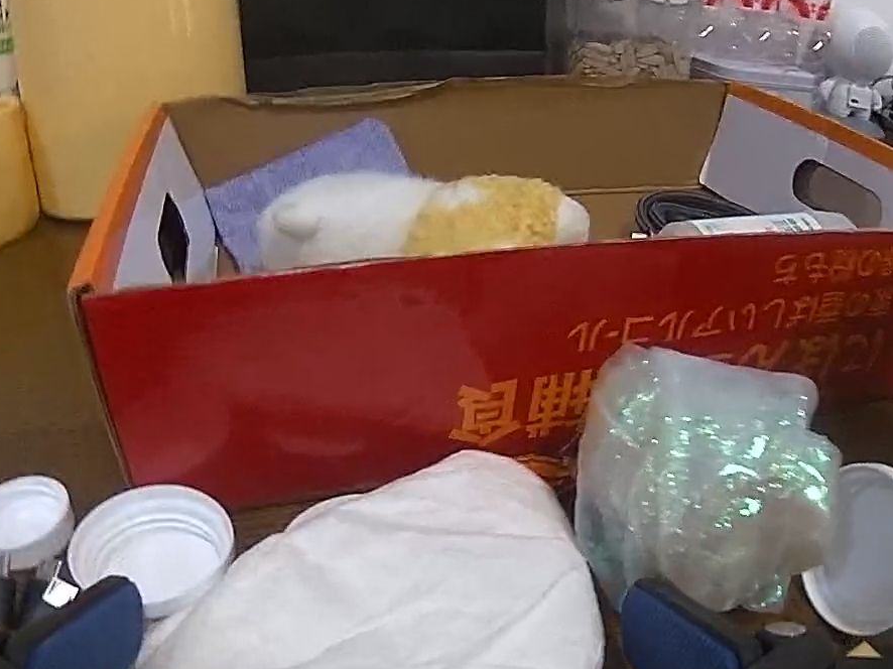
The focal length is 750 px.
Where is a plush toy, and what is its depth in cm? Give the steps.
Position in the image: (346, 216)
Endpoints: (258, 226), (572, 198)
Span in the image = √((572 - 258)² + (226 - 198)²) = 315 px
Physical span ≈ 10.9 cm
Depth = focal length × physical span / span in the image = 750 × 10.9 / 315 = 26.0 cm
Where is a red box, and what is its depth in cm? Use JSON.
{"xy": [267, 388], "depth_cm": 17.9}
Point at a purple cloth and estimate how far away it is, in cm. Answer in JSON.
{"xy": [363, 147], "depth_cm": 36.1}
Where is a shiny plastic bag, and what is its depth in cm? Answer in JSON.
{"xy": [704, 475], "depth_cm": 13.9}
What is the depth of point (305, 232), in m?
0.253
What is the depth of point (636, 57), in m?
0.504
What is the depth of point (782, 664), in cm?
8.3
